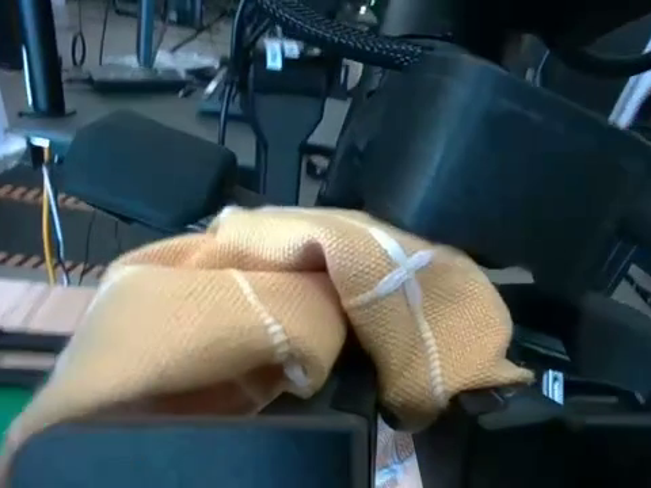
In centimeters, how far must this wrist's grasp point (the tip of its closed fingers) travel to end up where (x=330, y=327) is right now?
4.3

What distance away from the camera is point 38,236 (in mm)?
2015

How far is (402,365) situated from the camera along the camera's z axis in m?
0.071

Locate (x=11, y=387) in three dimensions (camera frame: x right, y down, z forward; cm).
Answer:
(-35.9, 16.4, 51.9)

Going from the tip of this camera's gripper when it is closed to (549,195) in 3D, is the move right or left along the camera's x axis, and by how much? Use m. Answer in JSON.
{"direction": "right", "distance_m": 0.020}

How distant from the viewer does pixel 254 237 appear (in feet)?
0.235

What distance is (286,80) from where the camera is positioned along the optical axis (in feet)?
1.210

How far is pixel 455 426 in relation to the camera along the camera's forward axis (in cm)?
6.1

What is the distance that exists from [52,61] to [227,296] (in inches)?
35.67

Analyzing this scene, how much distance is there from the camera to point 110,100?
89.4 centimetres

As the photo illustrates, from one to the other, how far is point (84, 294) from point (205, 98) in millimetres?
495

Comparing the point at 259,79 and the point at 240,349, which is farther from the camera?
the point at 259,79

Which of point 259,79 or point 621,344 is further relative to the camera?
point 259,79

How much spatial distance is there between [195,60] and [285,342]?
1156mm

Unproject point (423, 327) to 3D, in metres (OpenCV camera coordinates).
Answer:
(0.016, 0.014, 0.071)

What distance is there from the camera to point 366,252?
70mm

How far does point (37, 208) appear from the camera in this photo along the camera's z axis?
7.153 feet

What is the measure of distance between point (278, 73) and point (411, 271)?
0.331m

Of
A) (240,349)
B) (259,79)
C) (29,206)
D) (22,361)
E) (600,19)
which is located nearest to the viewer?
(240,349)

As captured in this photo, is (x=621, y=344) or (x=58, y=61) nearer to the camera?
(x=621, y=344)

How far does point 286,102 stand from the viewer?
37.9 centimetres

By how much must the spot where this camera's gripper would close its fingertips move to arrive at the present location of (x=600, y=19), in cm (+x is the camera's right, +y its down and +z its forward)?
(5.7, -8.1, 0.5)

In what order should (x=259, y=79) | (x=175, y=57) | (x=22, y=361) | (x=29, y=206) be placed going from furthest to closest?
(x=29, y=206)
(x=175, y=57)
(x=22, y=361)
(x=259, y=79)

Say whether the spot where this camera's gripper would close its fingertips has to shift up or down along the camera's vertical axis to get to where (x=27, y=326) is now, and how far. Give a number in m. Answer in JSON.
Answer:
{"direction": "down", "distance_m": 0.085}

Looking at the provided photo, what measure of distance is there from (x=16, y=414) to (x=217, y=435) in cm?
59.2

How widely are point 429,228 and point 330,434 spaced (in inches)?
2.02

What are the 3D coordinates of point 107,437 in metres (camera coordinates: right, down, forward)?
(-0.017, 0.016, 0.036)
